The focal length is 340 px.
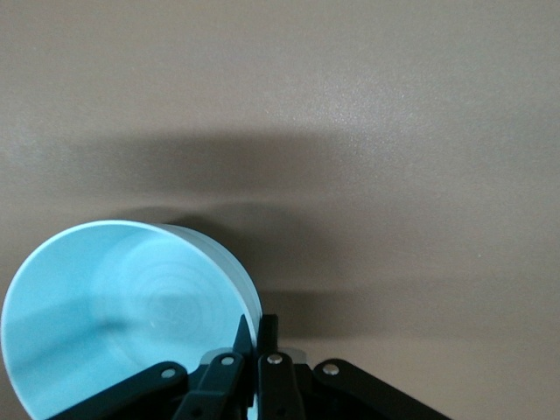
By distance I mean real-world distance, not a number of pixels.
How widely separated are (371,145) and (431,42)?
0.175 feet

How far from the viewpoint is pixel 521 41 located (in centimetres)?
15.2

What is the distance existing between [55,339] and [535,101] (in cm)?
25.4

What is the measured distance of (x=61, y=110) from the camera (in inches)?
6.65

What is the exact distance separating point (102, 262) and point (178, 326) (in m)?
0.053

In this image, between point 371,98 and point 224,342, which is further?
point 224,342

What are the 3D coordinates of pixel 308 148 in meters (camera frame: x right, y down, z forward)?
(0.013, -0.031, 0.166)

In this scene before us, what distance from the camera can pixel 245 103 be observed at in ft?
0.537

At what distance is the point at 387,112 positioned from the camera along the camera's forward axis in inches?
6.33

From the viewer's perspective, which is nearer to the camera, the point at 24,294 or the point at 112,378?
the point at 24,294

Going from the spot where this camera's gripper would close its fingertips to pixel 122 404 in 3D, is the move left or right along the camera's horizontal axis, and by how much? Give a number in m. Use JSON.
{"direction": "left", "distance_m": 0.035}

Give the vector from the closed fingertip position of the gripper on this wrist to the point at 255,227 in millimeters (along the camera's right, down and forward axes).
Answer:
(-3, -51, 11)

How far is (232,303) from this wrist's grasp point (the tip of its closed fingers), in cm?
2.6

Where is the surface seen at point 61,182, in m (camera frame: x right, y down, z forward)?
(-0.115, -0.015, 0.175)

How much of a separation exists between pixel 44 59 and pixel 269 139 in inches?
4.62

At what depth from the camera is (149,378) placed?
0.352 feet

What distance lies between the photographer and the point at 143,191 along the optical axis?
17.4 centimetres

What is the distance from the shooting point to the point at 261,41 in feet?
0.519

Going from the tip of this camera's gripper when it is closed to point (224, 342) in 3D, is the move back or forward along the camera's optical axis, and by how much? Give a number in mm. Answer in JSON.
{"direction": "forward", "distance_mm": 22}

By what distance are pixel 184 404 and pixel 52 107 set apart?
6.24 inches

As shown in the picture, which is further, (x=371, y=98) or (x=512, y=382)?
(x=512, y=382)

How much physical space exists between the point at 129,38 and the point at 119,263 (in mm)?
113

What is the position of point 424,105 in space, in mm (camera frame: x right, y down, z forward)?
(67, -50, 159)

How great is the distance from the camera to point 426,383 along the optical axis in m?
0.185

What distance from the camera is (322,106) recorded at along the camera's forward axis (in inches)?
6.37
